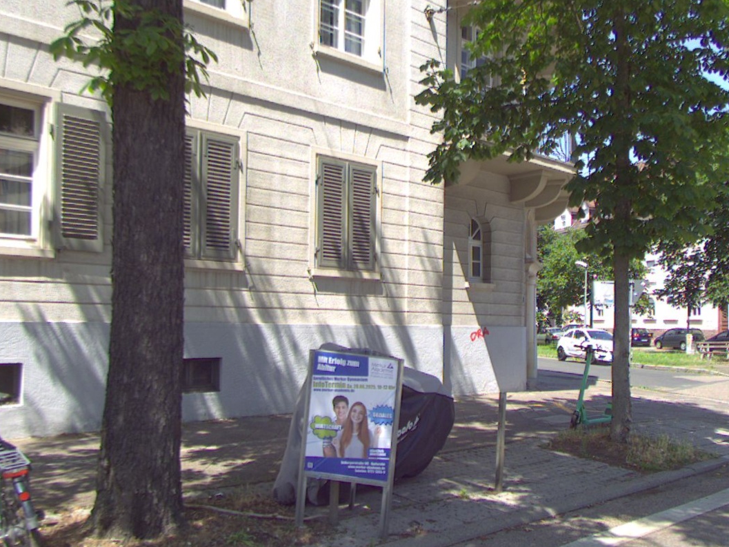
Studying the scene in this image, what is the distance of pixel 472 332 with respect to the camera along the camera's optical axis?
43.1 ft

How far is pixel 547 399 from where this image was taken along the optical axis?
1242 cm

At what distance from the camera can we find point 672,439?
8.78 metres

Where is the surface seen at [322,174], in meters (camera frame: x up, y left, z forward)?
(1.46, 0.65, 10.60)

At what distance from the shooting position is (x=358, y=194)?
11.1 m

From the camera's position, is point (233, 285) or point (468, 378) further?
point (468, 378)

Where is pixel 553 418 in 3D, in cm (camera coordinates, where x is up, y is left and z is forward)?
(-207, -280, 1008)

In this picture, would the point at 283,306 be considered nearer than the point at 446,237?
Yes

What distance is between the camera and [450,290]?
1281cm

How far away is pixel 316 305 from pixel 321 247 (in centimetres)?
86

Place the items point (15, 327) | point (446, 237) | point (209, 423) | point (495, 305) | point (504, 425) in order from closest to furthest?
point (15, 327) < point (209, 423) < point (504, 425) < point (446, 237) < point (495, 305)

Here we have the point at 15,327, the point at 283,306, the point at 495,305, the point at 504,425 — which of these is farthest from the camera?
the point at 495,305

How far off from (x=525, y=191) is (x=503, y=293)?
200cm

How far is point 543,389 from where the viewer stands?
1410 centimetres

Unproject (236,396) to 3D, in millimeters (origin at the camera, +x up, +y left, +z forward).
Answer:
(-1643, 1767, 9402)

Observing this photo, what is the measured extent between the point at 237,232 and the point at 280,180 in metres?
1.05

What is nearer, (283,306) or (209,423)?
(209,423)

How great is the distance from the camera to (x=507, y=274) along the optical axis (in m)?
14.0

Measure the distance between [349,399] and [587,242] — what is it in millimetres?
5161

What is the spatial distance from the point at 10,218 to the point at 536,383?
11158 millimetres

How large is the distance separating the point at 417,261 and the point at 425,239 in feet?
1.41

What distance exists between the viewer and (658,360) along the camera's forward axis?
89.0ft

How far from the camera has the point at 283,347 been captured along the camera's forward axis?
998 cm
